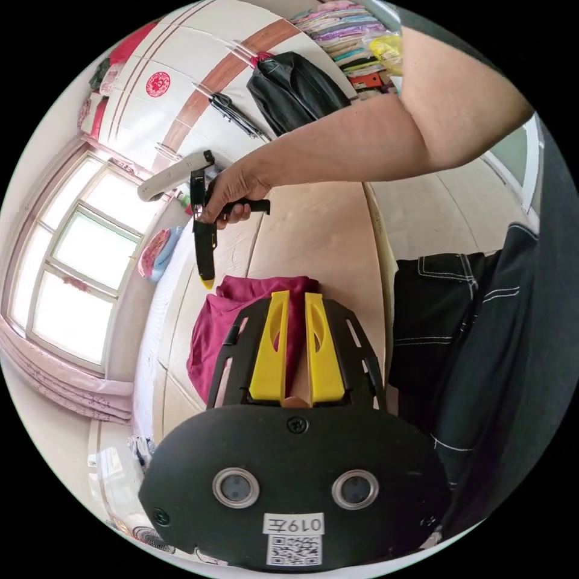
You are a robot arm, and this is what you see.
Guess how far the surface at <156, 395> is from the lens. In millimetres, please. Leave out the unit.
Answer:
899
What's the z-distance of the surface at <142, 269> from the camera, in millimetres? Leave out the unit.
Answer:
2338
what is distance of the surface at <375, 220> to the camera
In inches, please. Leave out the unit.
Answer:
12.5
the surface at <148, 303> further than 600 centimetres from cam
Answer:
no
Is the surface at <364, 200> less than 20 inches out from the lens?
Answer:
yes
